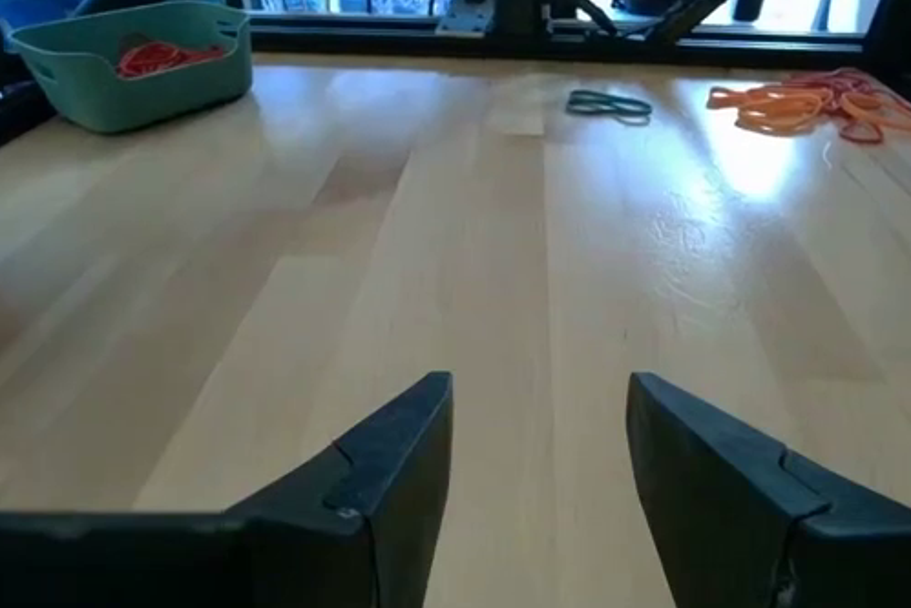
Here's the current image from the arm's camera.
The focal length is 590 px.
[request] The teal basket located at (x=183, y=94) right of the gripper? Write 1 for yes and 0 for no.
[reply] 0
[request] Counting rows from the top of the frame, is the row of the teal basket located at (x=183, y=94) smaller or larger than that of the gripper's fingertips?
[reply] The row number is smaller for the teal basket located at (x=183, y=94).
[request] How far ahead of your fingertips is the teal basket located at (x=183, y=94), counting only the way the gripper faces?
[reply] Looking down the gripper's axis, the fingertips are behind the teal basket located at (x=183, y=94) by 364 millimetres.
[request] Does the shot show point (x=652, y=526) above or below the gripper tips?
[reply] Point (x=652, y=526) appears below the gripper tips in the shot.
